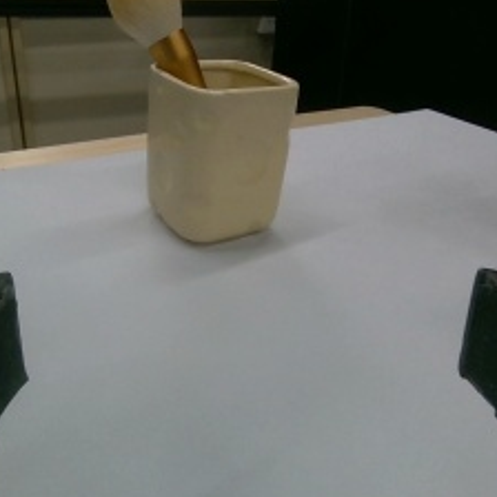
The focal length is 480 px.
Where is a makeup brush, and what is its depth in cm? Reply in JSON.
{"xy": [143, 18], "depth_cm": 29.4}
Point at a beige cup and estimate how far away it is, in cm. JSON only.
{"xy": [218, 127], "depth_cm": 29.0}
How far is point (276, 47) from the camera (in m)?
1.417
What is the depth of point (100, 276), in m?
0.305
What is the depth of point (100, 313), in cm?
27.5
